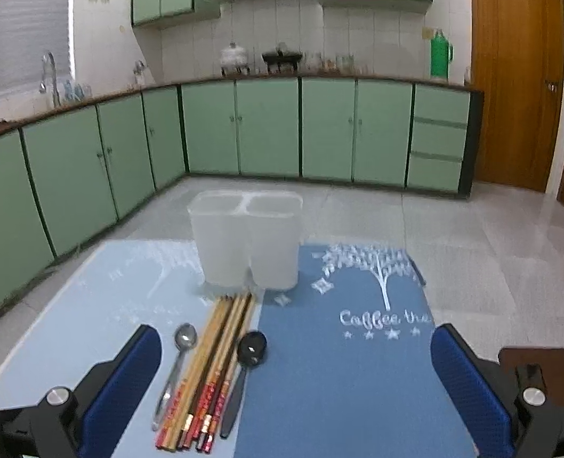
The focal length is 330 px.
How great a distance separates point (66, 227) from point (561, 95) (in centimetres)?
362.1

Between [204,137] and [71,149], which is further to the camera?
[204,137]

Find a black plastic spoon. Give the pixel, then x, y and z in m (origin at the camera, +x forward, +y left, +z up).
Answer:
(245, 369), at (0.337, 0.042, -0.155)

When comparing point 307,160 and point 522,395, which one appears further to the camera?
point 307,160

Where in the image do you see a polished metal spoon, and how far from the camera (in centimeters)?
(177,369), 33.8 centimeters

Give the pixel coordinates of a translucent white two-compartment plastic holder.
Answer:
(245, 244)

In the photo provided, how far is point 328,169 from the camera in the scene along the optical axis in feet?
7.254

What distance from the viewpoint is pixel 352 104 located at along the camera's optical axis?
6.415 ft

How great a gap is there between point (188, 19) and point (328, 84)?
1.507 meters

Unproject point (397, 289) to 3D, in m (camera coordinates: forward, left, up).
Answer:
(0.453, -0.170, -0.088)

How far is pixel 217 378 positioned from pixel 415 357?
8.93 inches

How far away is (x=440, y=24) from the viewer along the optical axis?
6.342ft

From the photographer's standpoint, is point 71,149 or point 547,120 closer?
point 71,149

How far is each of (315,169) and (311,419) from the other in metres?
2.066

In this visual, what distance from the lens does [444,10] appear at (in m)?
1.863

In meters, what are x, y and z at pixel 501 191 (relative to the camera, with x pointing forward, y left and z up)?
(2.187, -1.754, 0.315)

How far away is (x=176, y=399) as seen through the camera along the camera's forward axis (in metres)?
0.298

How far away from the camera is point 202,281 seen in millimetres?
485

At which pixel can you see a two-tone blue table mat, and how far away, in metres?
(349, 422), 0.272 metres

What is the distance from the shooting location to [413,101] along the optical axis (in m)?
1.824

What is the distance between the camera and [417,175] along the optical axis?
2.036 m
